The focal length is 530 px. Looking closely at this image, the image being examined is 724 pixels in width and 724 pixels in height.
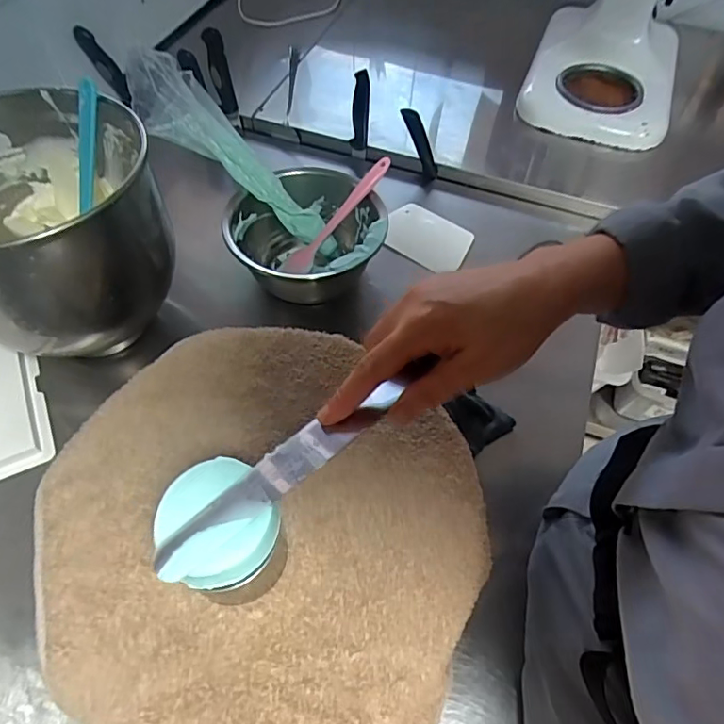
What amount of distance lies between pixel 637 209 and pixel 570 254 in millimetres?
60

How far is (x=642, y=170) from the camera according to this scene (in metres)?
1.120

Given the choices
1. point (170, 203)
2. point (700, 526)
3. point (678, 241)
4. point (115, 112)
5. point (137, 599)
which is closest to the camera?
point (700, 526)

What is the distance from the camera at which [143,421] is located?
1.292 feet

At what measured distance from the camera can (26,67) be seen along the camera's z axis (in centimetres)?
83.1

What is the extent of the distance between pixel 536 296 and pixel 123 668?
1.033 ft

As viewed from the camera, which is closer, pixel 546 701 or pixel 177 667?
pixel 177 667

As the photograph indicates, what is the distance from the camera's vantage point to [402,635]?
31.9cm

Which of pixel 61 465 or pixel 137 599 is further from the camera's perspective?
pixel 61 465

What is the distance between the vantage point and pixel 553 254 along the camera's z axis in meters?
0.301

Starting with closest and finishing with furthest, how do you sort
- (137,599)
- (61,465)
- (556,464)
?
(137,599)
(61,465)
(556,464)

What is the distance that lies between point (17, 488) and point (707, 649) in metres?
0.535

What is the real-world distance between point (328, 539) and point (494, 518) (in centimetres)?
43.9

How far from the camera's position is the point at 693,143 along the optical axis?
1.091m

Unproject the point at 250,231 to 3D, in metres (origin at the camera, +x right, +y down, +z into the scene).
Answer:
(-0.135, -0.158, 0.635)

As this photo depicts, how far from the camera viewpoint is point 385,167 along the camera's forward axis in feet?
1.989

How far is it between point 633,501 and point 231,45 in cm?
99.6

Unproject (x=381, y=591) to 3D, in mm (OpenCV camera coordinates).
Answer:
(12, 146, 334)

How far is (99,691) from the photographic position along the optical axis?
297 millimetres

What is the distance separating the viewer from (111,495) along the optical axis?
360mm

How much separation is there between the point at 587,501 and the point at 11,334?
500 millimetres

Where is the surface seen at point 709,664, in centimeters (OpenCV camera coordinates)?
(11.7, 10.2, 17.7)

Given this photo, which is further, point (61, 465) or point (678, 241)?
point (61, 465)
